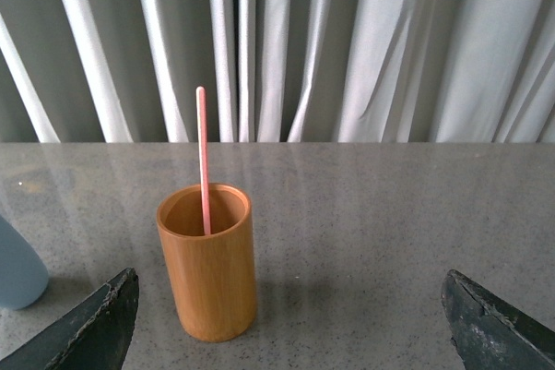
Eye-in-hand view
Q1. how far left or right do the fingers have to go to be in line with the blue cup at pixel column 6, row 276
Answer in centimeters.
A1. 26.0 left

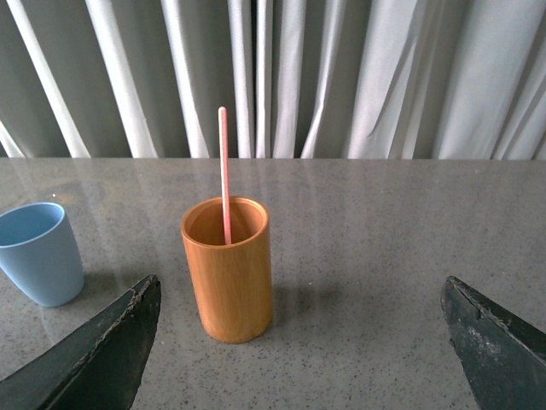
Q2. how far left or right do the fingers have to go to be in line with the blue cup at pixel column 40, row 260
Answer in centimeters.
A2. 24.7 left

